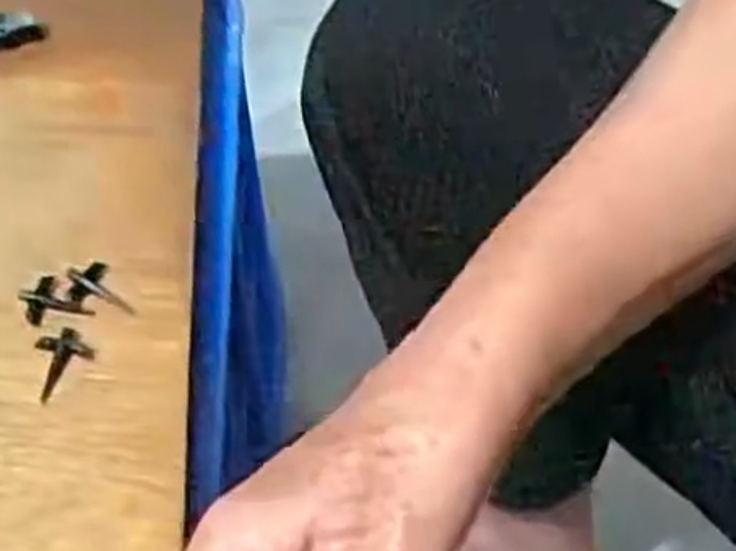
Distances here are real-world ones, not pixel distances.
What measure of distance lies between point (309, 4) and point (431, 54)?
98.0cm

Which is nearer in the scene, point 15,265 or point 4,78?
point 15,265

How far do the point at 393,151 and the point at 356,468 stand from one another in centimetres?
17.5

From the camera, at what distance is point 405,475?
0.29 metres

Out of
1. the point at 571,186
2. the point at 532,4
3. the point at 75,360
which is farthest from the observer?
the point at 75,360

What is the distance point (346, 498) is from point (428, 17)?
19.7 centimetres

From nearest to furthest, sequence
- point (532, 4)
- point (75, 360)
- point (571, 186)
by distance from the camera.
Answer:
point (571, 186)
point (532, 4)
point (75, 360)

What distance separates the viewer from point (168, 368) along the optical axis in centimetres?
46.1

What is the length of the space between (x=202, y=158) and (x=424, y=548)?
0.969 feet

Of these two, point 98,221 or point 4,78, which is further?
point 4,78

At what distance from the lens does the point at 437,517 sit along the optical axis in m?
0.29

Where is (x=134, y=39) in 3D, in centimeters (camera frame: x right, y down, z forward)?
(-11.6, -11.6, 57.0)

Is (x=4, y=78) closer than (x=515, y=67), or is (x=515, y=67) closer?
(x=515, y=67)

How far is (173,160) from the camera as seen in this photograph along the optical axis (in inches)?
20.59

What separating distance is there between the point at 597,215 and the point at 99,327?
23.8 centimetres

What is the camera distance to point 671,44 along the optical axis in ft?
1.14

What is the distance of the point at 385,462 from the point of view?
0.29 metres

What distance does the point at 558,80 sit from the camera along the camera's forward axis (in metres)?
0.42

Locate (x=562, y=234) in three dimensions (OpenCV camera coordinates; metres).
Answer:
(0.053, -0.011, 0.312)

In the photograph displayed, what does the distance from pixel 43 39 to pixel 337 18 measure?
0.22m

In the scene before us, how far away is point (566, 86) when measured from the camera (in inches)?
16.66

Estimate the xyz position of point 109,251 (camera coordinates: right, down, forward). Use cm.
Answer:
(-11.2, -1.0, 49.4)

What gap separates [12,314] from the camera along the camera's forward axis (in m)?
0.47
